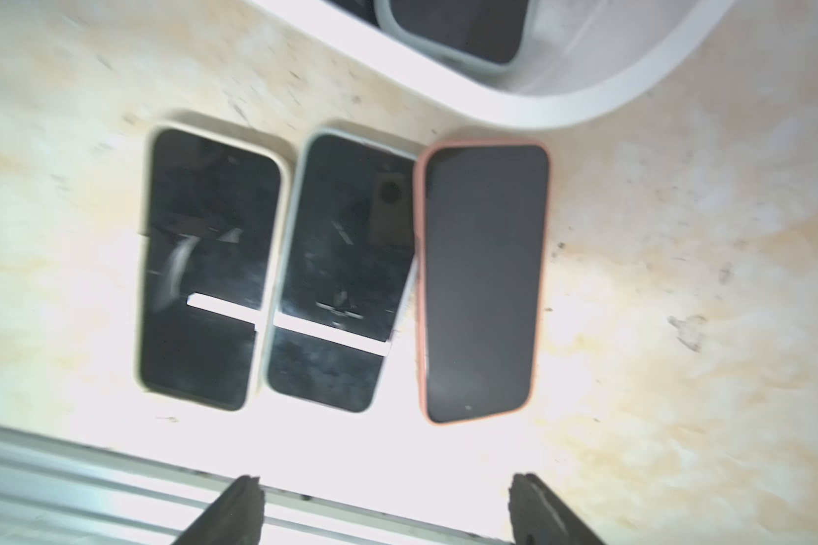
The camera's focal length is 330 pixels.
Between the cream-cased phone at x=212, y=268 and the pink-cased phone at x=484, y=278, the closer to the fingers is the pink-cased phone.
